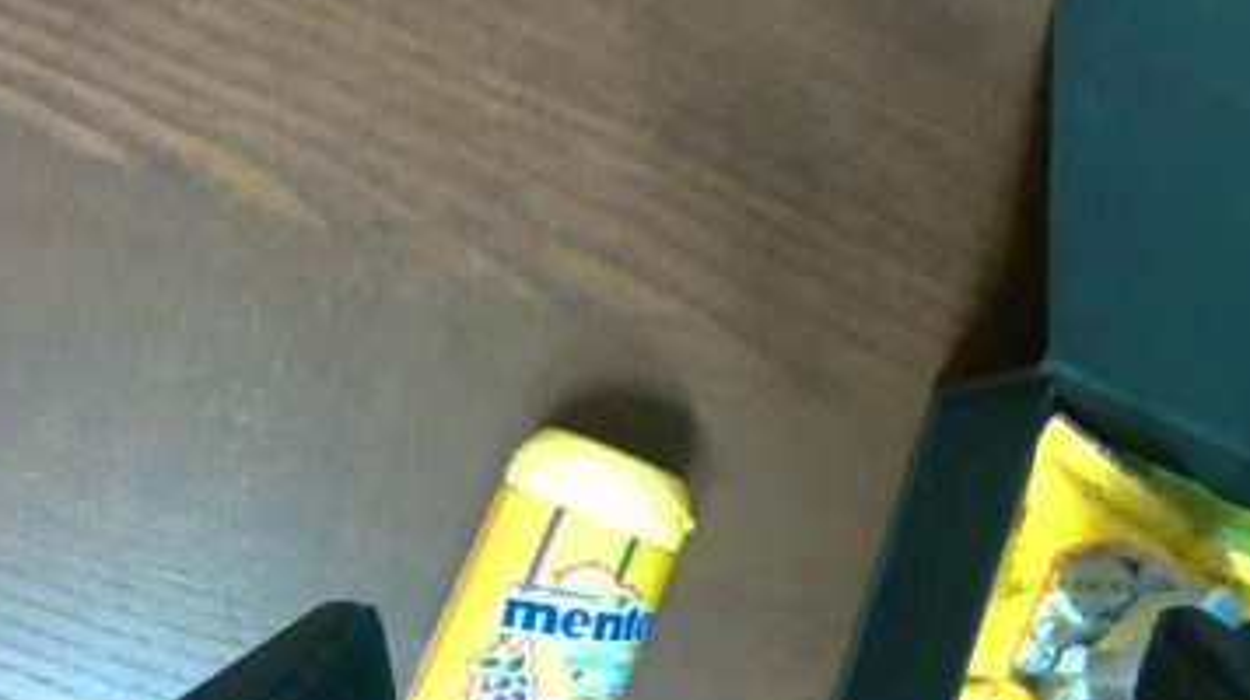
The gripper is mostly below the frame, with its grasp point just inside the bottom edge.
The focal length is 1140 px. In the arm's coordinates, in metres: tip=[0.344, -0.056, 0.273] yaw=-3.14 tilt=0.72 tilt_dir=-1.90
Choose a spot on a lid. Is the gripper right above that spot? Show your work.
Lid: pixel (600, 484)
Spot straight below the gripper: (515, 561)
Error right in the picture ≈ 0.022 m
Error up in the picture ≈ 0.021 m
Picture right, in the arm's axes = (cos(yaw), sin(yaw)) = (cos(-3.14), sin(-3.14)) = (-1.000, -0.002)
Picture up, in the arm's axes = (-sin(yaw), cos(yaw)) = (0.002, -1.000)
Move = error right · picture right + error up · picture up = 0.022 · (-1.000, -0.002) + 0.021 · (0.002, -1.000) = (-0.022, -0.021) m
Target = tip + move = (0.344, -0.056) + (-0.022, -0.021) = (0.322, -0.077) m
Distance to move = √((-0.022)² + (-0.021)²) = 0.030 m
Lined up (within 0.02 m)? 0.030 ≥ 0.02, so no
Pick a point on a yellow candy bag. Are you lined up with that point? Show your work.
Yellow candy bag: pixel (1115, 558)
Spot straight below the gripper: (515, 561)
Error right in the picture ≈ 0.171 m
Error up in the picture ≈ 0.003 m
Picture right, in the arm's axes = (cos(yaw), sin(yaw)) = (cos(-3.14), sin(-3.14)) = (-1.000, -0.002)
Picture up, in the arm's axes = (-sin(yaw), cos(yaw)) = (0.002, -1.000)
Move = error right · picture right + error up · picture up = 0.171 · (-1.000, -0.002) + 0.003 · (0.002, -1.000) = (-0.171, -0.003) m
Target = tip + move = (0.344, -0.056) + (-0.171, -0.003) = (0.173, -0.059) m
Distance to move = √((-0.171)² + (-0.003)²) = 0.171 m
Lined up (within 0.02 m)? 0.171 ≥ 0.02, so no
